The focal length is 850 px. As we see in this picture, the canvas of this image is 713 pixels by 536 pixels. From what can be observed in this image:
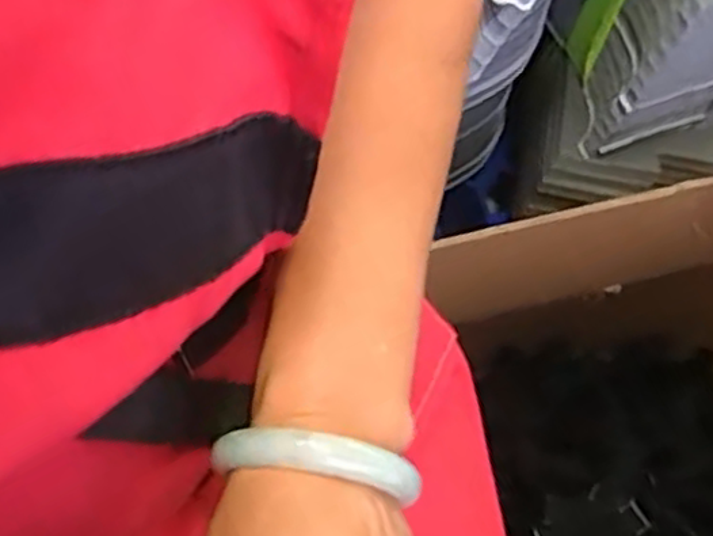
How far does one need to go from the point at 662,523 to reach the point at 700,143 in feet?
1.26

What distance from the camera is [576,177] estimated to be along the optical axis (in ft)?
2.91

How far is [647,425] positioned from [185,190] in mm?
796

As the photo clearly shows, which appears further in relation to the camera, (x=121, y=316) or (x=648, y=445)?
(x=648, y=445)

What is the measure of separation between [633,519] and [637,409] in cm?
12.9

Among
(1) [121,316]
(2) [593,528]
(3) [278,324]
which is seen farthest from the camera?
(2) [593,528]

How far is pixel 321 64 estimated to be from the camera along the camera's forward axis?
0.22 meters

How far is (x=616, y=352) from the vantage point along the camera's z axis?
1.04 metres

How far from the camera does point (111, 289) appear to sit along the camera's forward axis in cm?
21.4

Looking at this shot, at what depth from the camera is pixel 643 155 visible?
88.7 centimetres

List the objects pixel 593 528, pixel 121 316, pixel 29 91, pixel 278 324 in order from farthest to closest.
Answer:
1. pixel 593 528
2. pixel 278 324
3. pixel 121 316
4. pixel 29 91

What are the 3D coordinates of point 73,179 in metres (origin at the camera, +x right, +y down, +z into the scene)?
(-0.065, -0.019, 0.197)

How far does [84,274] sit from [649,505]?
77.8 centimetres

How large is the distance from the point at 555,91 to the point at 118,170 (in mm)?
787

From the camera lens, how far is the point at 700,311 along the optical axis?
1.06m

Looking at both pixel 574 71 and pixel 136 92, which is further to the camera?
pixel 574 71

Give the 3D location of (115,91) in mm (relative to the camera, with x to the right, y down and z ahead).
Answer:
(-54, -39, 196)

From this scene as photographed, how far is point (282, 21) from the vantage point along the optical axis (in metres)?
0.22

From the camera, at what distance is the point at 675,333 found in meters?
1.09

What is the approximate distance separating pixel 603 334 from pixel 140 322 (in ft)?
3.02

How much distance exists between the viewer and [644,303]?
107.9 centimetres

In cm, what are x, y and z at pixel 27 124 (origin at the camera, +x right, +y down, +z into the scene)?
(-7.1, -3.0, 18.6)

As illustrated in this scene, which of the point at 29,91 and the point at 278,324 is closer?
the point at 29,91
